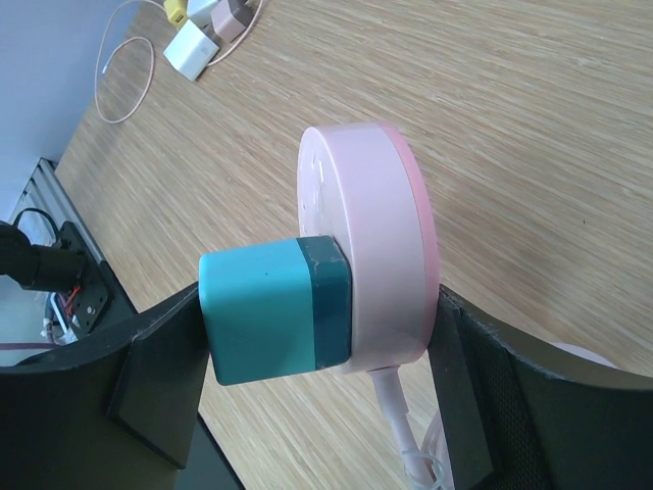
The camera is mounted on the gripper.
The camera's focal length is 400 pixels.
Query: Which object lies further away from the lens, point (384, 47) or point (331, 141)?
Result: point (384, 47)
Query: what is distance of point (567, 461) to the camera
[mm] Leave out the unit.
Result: 66
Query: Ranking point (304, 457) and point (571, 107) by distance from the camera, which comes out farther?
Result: point (304, 457)
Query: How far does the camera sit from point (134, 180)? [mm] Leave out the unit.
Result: 555
